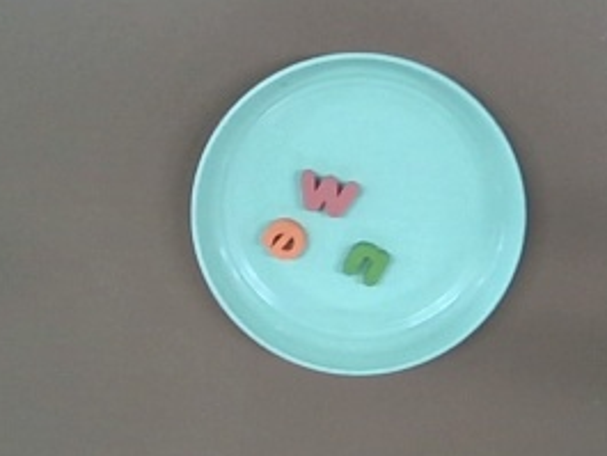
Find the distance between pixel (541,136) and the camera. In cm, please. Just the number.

52.8

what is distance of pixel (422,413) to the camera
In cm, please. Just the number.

58.4

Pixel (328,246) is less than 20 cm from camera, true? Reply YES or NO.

NO

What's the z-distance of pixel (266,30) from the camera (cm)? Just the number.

52.7

